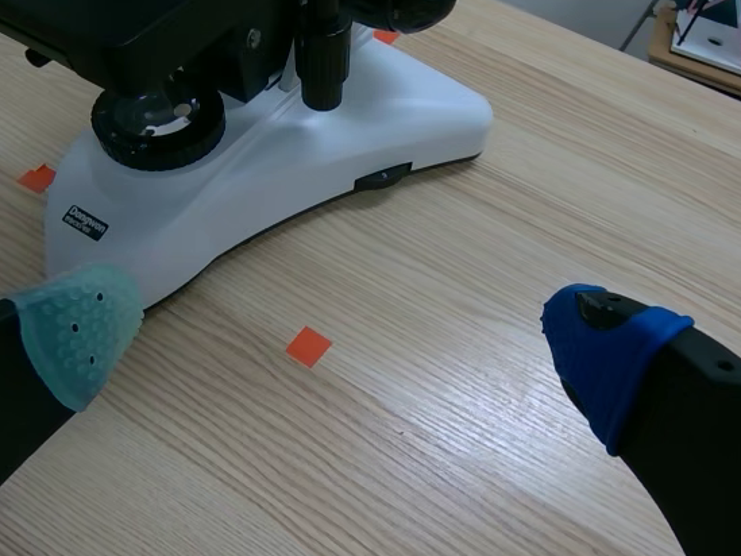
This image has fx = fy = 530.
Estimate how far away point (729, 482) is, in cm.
7.2
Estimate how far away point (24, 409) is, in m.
0.089
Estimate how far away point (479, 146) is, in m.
0.368
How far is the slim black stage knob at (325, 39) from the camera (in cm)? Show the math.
True size ≈ 2.5 cm
Endpoints: (296, 38), (350, 41)
Apparent size = √((350 - 296)² + (41 - 38)²) = 54 px
Distance from the camera = focal length · true size / apparent size = 530 · 2.5 / 54 = 24.5 cm
